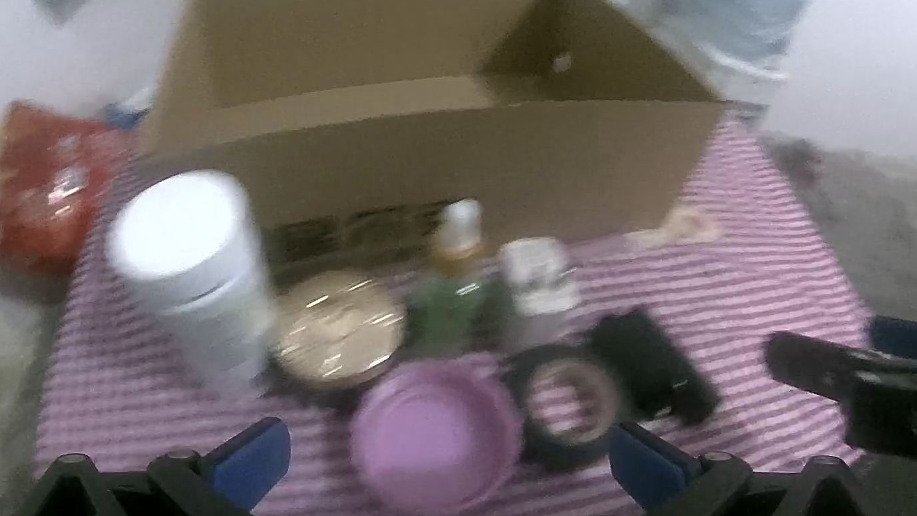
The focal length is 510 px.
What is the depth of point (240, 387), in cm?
19.8
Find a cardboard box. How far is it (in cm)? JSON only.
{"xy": [360, 97], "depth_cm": 37.5}
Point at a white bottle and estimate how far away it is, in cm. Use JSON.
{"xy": [182, 245], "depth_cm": 13.4}
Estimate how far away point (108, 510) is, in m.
0.064
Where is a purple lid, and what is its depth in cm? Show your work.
Position in the image: (439, 432)
Opposite edges: (390, 376), (483, 500)
Apparent span = sqrt((483 - 390)**2 + (500 - 376)**2) = 155 px
Actual span ~ 6.4 cm
Depth = focal length * actual span / apparent span = 510 * 6.4 / 155 = 21.1 cm
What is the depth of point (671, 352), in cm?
24.1
